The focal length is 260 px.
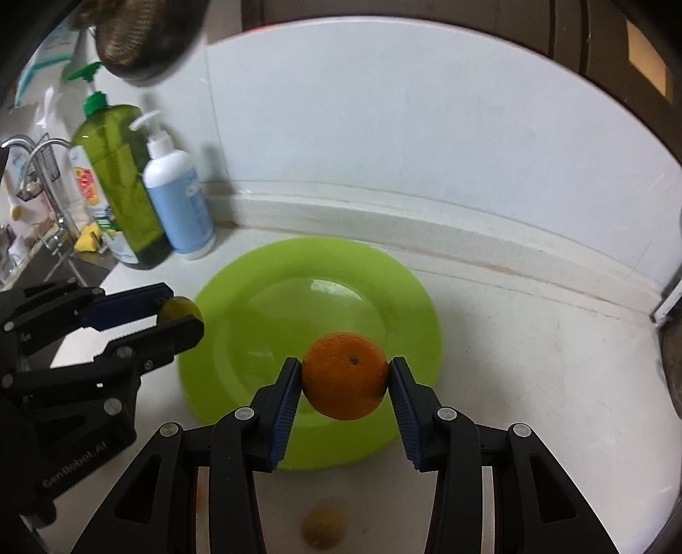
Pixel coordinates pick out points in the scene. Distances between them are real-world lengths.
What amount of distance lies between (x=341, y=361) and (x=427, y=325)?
0.394ft

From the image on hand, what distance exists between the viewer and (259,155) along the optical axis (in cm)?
26.2

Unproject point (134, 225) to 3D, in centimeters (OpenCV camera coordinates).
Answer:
(-25.2, -8.1, 23.2)

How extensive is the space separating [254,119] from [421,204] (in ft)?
0.674

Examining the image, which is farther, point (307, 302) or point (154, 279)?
point (154, 279)

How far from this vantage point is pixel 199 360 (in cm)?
18.7

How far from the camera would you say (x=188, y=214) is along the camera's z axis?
0.244 metres

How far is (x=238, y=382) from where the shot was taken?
0.612 ft

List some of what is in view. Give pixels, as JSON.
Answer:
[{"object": "small brownish fruit", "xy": [322, 529]}, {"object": "tap", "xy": [39, 171]}]

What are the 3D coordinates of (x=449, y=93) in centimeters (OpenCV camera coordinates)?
(9.2, -17.5, 16.8)

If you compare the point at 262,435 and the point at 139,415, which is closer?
the point at 262,435

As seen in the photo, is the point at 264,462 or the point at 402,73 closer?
the point at 264,462

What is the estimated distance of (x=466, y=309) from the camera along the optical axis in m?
0.240

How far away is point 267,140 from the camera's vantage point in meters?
0.246

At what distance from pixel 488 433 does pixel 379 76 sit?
0.261m

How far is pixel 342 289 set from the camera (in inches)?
9.81

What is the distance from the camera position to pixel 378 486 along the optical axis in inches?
5.60

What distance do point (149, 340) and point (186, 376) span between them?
0.106 m
